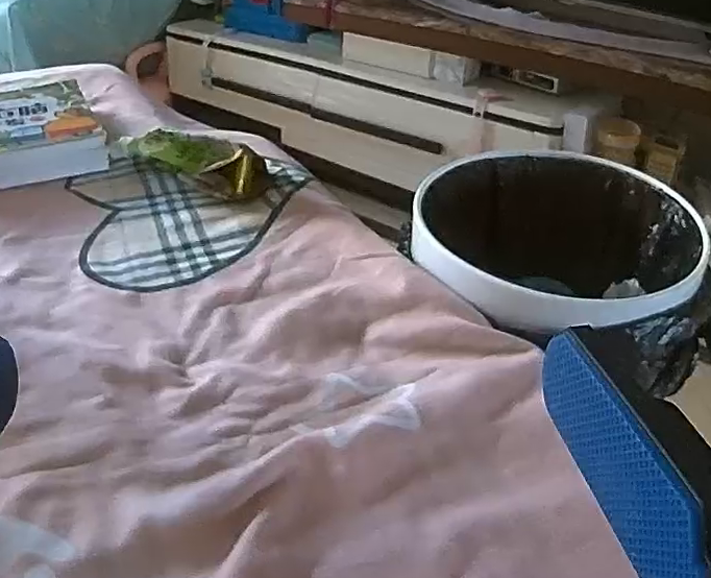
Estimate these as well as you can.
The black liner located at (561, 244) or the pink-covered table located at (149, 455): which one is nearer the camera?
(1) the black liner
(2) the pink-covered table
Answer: (2) the pink-covered table
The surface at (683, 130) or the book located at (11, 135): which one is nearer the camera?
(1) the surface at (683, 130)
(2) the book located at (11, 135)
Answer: (2) the book located at (11, 135)
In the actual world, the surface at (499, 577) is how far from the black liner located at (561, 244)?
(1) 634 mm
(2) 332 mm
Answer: (2) 332 mm
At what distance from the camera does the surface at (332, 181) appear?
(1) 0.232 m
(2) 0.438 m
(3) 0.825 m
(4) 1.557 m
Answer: (4) 1.557 m
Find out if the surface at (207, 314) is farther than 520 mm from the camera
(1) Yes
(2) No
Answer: (2) No
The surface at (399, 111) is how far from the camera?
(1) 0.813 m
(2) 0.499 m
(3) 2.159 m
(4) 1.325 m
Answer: (4) 1.325 m
